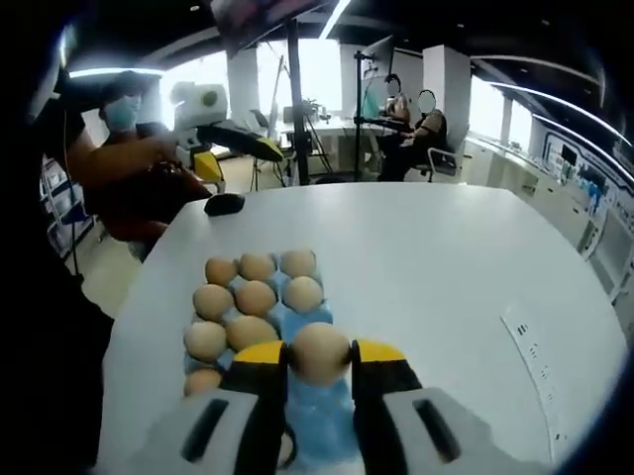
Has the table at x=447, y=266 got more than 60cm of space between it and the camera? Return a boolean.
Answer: false
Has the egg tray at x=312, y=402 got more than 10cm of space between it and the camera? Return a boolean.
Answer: true
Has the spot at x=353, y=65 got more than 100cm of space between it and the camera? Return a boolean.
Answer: true
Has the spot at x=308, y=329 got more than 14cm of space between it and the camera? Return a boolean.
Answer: false
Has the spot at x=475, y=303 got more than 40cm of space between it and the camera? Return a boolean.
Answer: false
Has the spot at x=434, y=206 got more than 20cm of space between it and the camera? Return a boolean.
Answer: true
